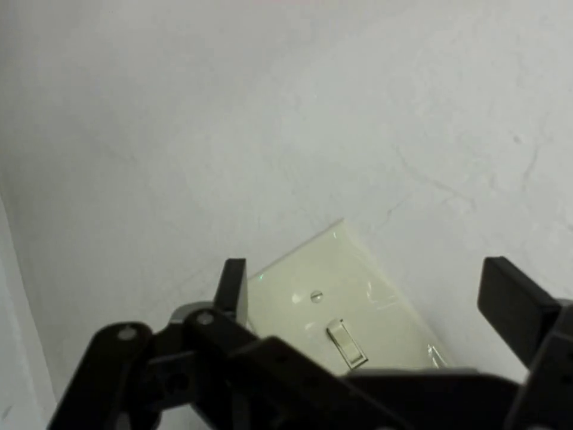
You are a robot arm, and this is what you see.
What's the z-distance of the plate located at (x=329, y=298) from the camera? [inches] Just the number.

9.4

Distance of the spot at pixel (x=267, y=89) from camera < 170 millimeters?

No.

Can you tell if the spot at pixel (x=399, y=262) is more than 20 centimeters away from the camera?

Yes.

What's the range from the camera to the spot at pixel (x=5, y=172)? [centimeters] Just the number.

33.7

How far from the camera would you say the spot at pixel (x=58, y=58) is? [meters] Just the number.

0.375

